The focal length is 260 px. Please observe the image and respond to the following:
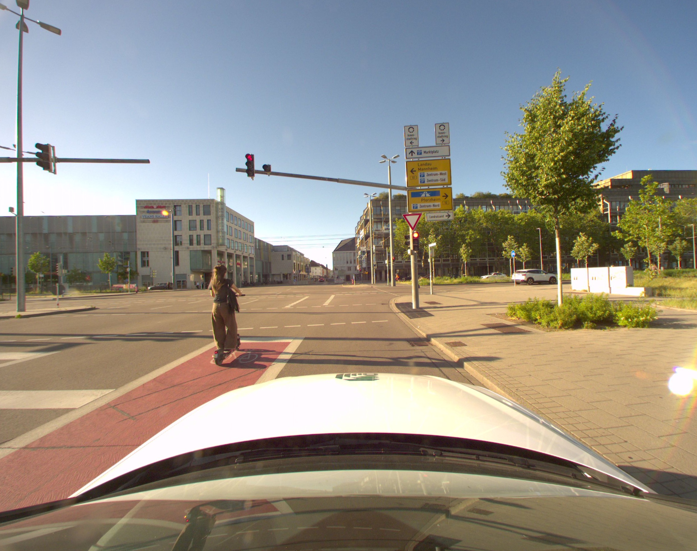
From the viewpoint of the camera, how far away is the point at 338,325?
796 centimetres

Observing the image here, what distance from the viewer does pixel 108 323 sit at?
9012mm

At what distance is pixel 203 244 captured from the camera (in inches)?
2426

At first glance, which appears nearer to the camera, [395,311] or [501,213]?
[395,311]

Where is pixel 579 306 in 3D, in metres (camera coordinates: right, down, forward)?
(5.67, 0.81, 6.53)

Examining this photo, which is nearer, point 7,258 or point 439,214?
point 439,214

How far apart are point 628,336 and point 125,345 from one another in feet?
34.8

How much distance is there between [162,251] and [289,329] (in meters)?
68.4

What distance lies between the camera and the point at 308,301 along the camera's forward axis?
50.5 feet

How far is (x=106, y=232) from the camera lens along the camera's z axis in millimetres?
60041

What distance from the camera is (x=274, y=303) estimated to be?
14.9m

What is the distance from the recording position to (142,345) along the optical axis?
5.97 m

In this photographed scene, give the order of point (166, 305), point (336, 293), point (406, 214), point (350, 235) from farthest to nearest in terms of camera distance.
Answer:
point (350, 235) > point (336, 293) > point (166, 305) > point (406, 214)

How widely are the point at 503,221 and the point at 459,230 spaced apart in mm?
11429

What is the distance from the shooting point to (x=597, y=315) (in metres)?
6.38

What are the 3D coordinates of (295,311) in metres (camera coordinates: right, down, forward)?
(-2.48, 1.60, 11.15)

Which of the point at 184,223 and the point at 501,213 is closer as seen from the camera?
the point at 501,213

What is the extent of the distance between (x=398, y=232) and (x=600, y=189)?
5073 centimetres

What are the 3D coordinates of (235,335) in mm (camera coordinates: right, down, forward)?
(-2173, 1119, 4809)

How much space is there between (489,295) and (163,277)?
226ft

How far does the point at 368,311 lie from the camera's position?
1090cm

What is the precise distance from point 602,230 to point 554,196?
2898 inches

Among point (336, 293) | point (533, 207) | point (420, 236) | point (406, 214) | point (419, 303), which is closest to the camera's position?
point (533, 207)
